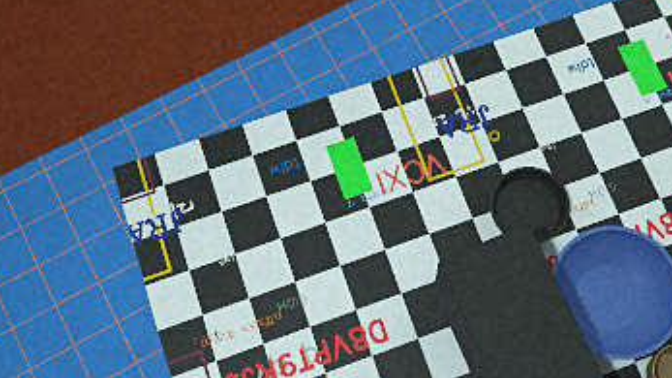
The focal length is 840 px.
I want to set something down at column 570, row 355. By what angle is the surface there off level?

Roughly 0 degrees.

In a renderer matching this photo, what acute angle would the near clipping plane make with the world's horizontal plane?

Roughly 19 degrees.

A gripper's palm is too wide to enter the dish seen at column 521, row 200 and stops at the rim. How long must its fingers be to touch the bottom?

Roughly 14 millimetres.

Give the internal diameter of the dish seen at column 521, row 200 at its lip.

Roughly 67 millimetres.

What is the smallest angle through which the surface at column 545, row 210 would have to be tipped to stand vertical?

Roughly 90 degrees.

